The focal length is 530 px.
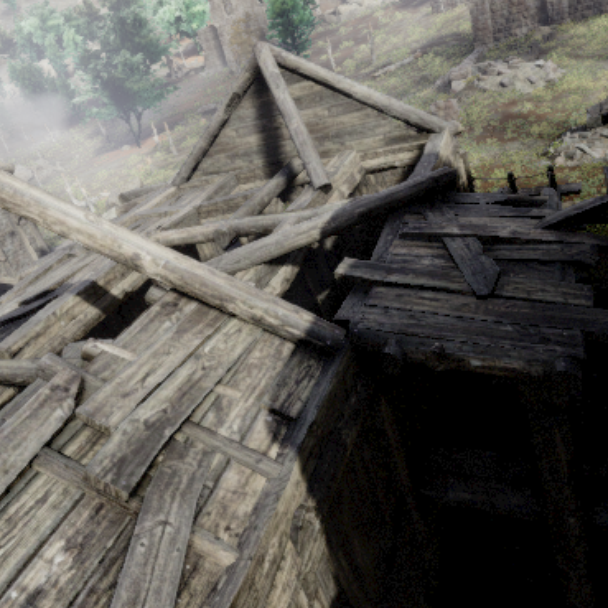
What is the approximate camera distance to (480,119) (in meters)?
26.9

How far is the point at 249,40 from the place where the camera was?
77.9 meters

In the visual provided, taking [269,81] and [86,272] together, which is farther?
[269,81]

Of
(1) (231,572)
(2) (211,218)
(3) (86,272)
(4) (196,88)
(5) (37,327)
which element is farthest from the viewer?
(4) (196,88)

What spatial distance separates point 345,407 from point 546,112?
83.3 feet

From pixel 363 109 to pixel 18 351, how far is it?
998 cm

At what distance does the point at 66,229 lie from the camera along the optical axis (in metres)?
6.58

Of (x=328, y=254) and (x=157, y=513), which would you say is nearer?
(x=157, y=513)

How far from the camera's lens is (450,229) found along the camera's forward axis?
8.31 metres

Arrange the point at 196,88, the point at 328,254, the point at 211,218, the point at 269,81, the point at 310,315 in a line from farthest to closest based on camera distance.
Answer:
1. the point at 196,88
2. the point at 328,254
3. the point at 211,218
4. the point at 269,81
5. the point at 310,315

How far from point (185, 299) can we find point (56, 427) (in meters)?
2.37

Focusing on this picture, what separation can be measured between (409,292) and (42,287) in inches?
341

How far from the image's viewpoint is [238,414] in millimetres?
5413

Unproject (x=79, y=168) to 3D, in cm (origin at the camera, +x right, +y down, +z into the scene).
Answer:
(-2567, -1555, 6005)

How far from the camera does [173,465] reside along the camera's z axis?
478 centimetres

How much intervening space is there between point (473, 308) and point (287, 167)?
9.24m

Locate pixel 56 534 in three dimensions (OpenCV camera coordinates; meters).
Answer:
(-1.94, 1.80, 4.17)

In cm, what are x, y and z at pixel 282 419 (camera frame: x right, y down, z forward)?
(-22, 119, 550)

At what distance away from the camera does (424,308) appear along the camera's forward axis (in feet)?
22.3

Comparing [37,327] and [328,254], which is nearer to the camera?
[37,327]

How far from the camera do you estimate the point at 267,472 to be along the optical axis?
4.97 meters

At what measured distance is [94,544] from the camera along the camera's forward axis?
4.18 metres

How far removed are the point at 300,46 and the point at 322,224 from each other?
55.1 m
